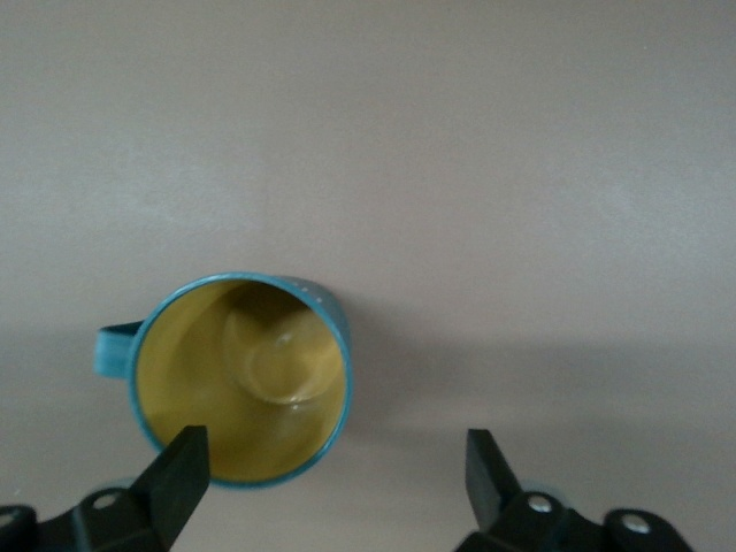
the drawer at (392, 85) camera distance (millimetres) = not found
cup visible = true
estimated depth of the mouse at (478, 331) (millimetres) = not found
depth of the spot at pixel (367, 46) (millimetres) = 256
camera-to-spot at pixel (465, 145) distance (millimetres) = 257
